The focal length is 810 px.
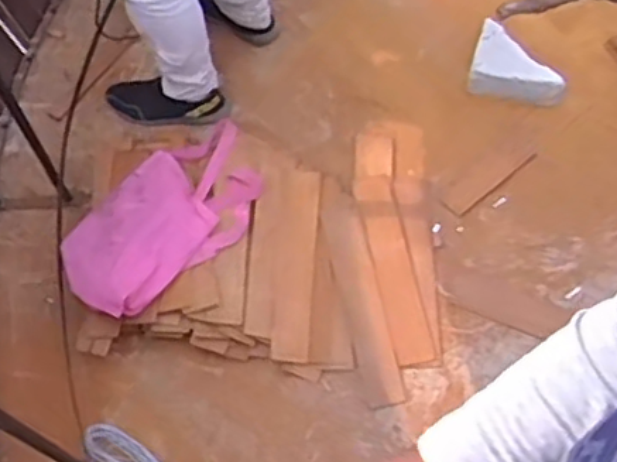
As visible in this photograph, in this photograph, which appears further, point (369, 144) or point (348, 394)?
point (369, 144)

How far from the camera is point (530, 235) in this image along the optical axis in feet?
5.58

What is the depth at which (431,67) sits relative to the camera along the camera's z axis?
188.8 centimetres

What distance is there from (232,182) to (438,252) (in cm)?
44.5

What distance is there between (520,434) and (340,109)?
1334 millimetres

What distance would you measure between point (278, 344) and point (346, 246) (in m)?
0.25

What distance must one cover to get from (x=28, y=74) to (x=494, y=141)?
3.419 ft

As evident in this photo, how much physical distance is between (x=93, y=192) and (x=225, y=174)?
0.906ft

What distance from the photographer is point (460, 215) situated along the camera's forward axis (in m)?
1.71

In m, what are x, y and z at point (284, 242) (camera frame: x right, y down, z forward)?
(-0.047, 0.022, 1.590)

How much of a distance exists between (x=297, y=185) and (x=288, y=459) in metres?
0.53

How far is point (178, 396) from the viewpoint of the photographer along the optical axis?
1.50 m

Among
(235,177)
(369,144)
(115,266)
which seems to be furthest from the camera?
(369,144)

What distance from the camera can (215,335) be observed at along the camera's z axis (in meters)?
1.52

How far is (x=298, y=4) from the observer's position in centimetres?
191.1

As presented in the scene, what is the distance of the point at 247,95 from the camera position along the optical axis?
175.5 cm

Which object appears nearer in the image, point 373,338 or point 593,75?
point 373,338

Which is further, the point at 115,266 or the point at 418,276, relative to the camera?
the point at 418,276

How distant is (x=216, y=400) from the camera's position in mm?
1508

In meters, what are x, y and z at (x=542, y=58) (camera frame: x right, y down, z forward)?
(0.509, -0.376, 1.794)

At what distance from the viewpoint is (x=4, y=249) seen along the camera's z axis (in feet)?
5.31

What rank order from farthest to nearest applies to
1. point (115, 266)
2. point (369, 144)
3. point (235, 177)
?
point (369, 144), point (235, 177), point (115, 266)

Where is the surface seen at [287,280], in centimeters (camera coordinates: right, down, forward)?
(-4.1, 9.4, 156.1)
